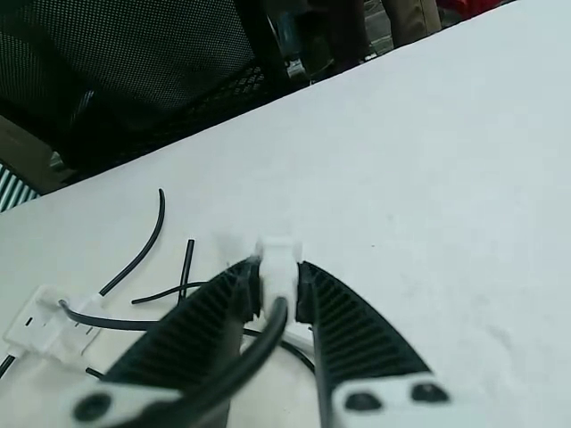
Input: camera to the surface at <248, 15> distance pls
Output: Approximately 0.607 meters.
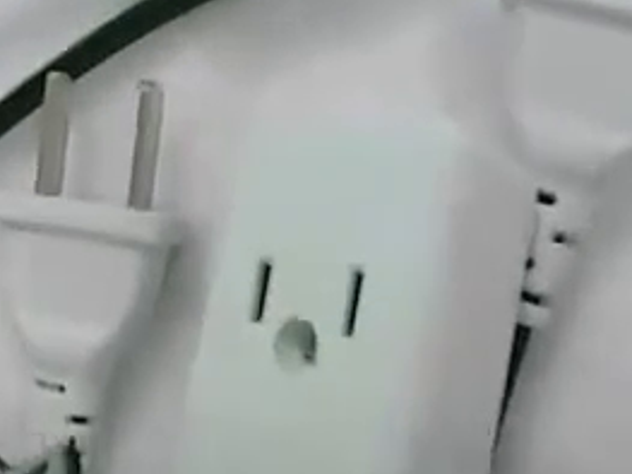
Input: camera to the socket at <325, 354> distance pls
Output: Approximately 0.112 meters.
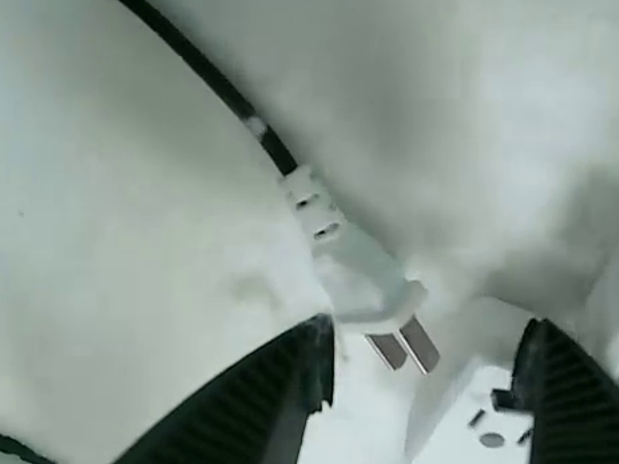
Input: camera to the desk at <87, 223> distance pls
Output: Approximately 0.155 meters.
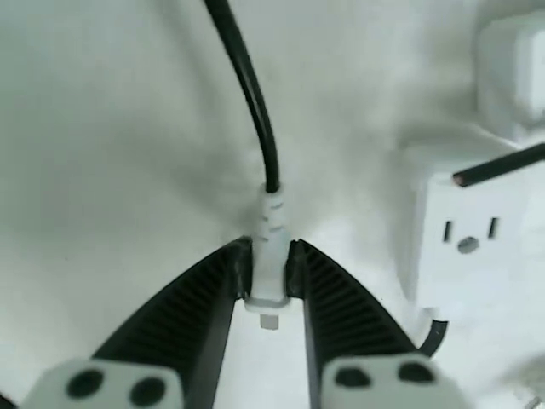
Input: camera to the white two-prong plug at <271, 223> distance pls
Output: Approximately 0.112 meters.
